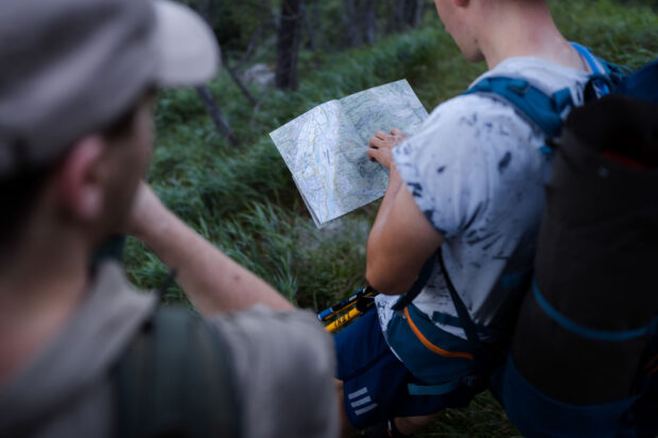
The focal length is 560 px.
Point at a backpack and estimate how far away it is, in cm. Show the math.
Position in the image: (481, 342)
Endpoints: (420, 392), (573, 42)
Apparent size = √((573 - 420)² + (392 - 42)²) = 382 px
Real size ≈ 64.2 cm
Depth = focal length · real size / apparent size = 560 · 64.2 / 382 = 94.1 cm
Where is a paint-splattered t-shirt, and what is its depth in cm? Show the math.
Position in the image: (481, 195)
Endpoints: (453, 333), (508, 59)
Apparent size = √((508 - 453)² + (333 - 59)²) = 279 px
Real size ≈ 38.3 cm
Depth = focal length · real size / apparent size = 560 · 38.3 / 279 = 76.9 cm
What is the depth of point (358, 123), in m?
1.08
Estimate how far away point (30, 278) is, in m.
0.44
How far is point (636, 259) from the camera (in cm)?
63.3
